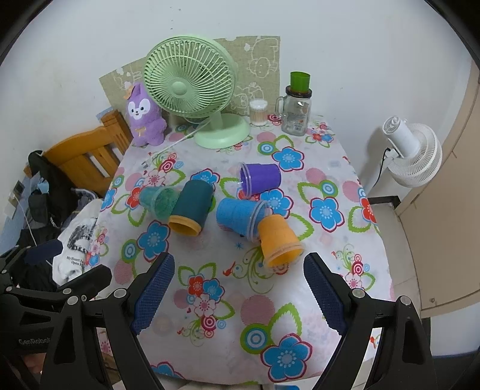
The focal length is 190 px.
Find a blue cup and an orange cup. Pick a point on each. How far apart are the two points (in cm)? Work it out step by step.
Blue cup: at (240, 214), depth ≈ 31.0 cm
Orange cup: at (277, 238), depth ≈ 27.8 cm
Gap in the image plane ≈ 6.8 cm
Depth gap = 31.0 − 27.8 = 3.2 cm
Straight-line distance = √(gap in the image plane² + depth gap²) = √(6.8² + 3.2²) = 7.5 cm
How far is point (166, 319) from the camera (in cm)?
27.3
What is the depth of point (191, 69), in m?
0.268
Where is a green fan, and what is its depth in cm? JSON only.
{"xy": [192, 87], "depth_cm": 30.5}
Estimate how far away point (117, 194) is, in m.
0.453
